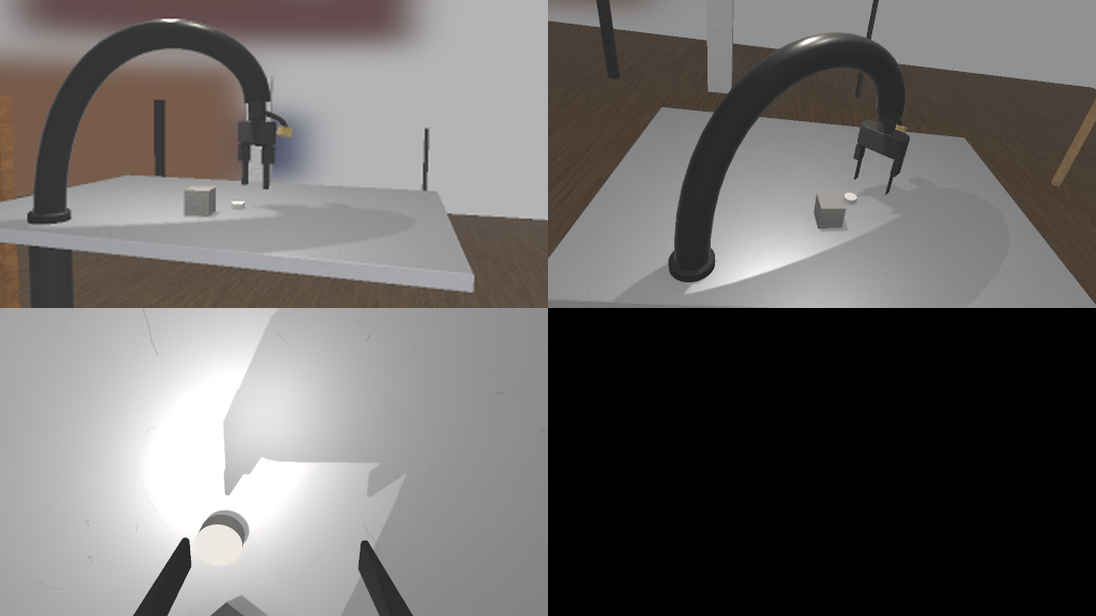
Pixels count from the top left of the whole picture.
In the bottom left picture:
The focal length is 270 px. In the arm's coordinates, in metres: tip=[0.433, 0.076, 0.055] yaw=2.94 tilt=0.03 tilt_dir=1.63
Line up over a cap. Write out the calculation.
Cap: at (220, 540)
Going straight down, the gripper lands at: (274, 505)
Gap right in the picture ≈ -0.039 m
Gap up in the picture ≈ -0.021 m
Picture right, in the arm's axes = (cos(yaw), sin(yaw)) = (cos(2.94), sin(2.94)) = (-0.980, 0.200)
Picture up, in the arm's axes = (-sin(yaw), cos(yaw)) = (-0.200, -0.980)
Move = gap right × picture right + gap up × picture up = -0.039 × (-0.980, 0.200) + (-0.021) × (-0.200, -0.980) = (0.042, 0.013) m
Target = tip + move = (0.433, 0.076) + (0.042, 0.013) = (0.475, 0.089) m
Length of the move = √(0.042² + 0.013²) = 0.044 m
Already lined up (within 0.02 m)? 0.044 ≥ 0.02, so no
